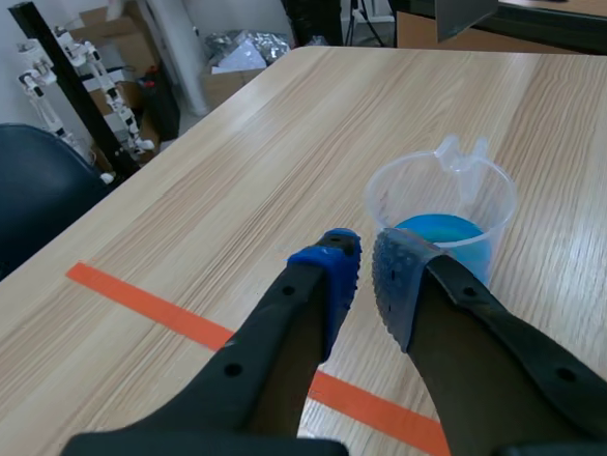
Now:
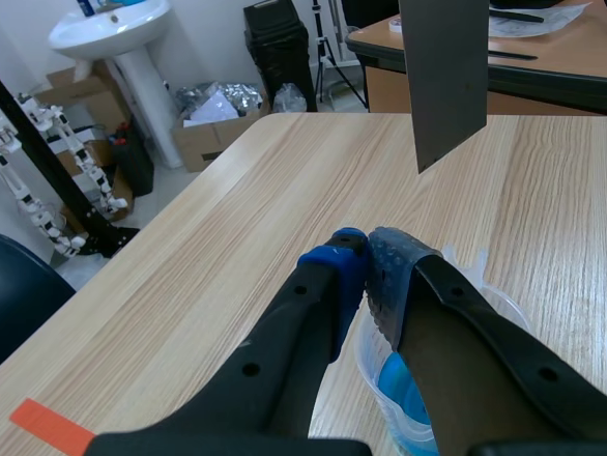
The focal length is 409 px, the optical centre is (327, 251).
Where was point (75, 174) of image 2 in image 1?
[105, 113]
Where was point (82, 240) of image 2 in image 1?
[110, 177]
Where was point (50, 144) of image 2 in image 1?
[83, 82]
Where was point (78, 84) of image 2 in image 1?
[110, 24]
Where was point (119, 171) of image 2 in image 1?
[147, 114]
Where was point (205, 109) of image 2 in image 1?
[234, 57]
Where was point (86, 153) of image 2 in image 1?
[116, 93]
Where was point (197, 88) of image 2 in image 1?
[227, 35]
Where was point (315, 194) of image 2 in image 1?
[338, 114]
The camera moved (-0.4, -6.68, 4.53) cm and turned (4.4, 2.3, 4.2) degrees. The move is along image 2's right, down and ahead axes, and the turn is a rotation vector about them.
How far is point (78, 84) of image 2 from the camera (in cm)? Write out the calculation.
In image 1: (110, 24)
Lens distortion: small
Corrected for the turn = (110, 24) rotated by (-4.4, -2.3, -4.2) degrees = (82, 75)
Disparity in y = 75 - 84 = -9 px, too small to triangulate
Depth ≈ 197.1 cm
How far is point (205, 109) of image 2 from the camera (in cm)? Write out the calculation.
In image 1: (234, 57)
Lens distortion: small
Corrected for the turn = (234, 57) rotated by (-4.4, -2.3, -4.2) degrees = (207, 100)
Disparity in y = 100 - 109 = -9 px, too small to triangulate
Depth ≈ 213.1 cm
